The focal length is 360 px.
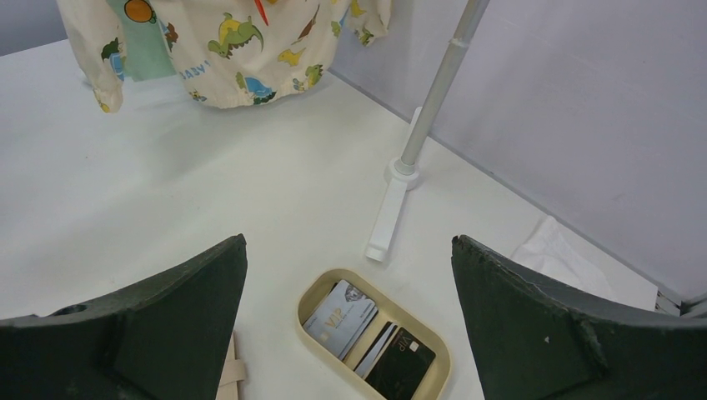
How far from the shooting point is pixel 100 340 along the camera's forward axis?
6.3cm

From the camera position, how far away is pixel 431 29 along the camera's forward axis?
2.039ft

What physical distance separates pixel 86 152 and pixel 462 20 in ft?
1.819

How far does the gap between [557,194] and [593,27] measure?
281 mm

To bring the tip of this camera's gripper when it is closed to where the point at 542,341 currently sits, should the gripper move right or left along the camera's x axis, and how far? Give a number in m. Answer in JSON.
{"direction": "right", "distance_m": 0.043}

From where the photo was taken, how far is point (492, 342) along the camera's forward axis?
107 mm

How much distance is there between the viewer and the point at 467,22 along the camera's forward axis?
39.4 cm

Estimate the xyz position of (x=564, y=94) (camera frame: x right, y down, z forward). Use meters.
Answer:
(0.327, -0.165, 0.552)

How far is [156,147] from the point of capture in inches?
22.29

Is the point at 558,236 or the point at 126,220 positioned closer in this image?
the point at 126,220

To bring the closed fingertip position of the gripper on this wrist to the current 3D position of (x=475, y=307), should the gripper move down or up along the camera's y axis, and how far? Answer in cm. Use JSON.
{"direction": "down", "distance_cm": 1.9}

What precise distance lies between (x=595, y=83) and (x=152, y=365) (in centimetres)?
62.6

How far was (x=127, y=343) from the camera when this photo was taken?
0.071 m

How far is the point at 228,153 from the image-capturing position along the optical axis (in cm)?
58.6

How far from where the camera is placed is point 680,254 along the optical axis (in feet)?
1.885

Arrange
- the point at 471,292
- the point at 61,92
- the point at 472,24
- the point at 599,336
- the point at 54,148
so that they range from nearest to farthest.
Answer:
the point at 599,336 → the point at 471,292 → the point at 472,24 → the point at 54,148 → the point at 61,92

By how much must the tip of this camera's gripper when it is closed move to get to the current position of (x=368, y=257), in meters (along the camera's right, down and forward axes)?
(0.025, 0.064, 0.369)

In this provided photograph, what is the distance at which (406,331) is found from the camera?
451 mm

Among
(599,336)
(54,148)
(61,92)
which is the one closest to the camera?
(599,336)

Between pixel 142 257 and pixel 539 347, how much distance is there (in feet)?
1.599

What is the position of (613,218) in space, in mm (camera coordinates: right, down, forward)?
(446, 30, 609)

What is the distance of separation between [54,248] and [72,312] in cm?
48.5

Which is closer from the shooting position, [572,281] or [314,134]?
[572,281]

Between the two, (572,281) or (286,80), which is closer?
(572,281)

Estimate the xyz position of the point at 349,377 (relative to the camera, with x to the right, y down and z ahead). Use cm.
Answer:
(-0.2, 19.9, 40.6)

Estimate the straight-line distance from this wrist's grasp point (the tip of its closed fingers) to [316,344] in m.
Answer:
0.297

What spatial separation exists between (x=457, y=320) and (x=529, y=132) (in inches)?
13.75
